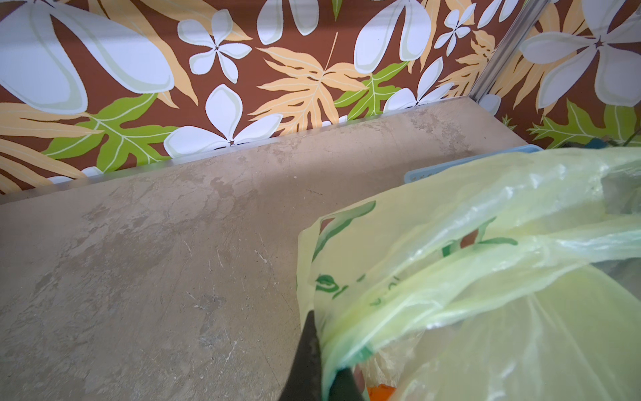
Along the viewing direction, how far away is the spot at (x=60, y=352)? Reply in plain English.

Close to 24.6 cm.

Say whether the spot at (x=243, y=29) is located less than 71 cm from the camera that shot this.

yes

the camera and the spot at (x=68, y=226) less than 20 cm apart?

no

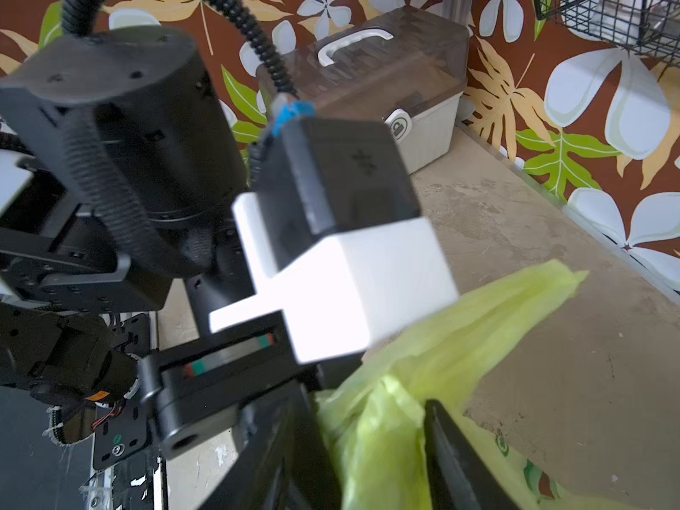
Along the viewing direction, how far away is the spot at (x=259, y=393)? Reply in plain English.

Close to 10.5 cm.

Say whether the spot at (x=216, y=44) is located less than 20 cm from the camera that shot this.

no

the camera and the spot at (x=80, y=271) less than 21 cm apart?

yes

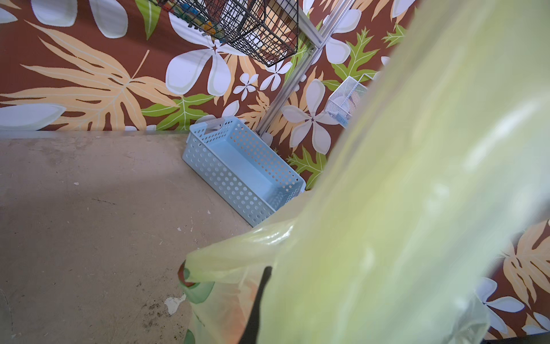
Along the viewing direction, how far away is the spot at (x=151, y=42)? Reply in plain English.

Close to 35.6 cm.

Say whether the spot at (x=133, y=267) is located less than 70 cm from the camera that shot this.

yes

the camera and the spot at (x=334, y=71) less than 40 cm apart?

no

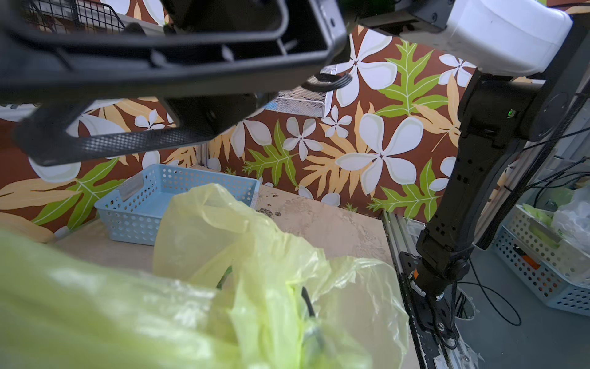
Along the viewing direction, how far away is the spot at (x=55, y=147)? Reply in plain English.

Close to 8.4 cm.

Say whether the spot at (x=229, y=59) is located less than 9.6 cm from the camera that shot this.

yes

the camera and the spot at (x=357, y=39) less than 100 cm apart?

yes

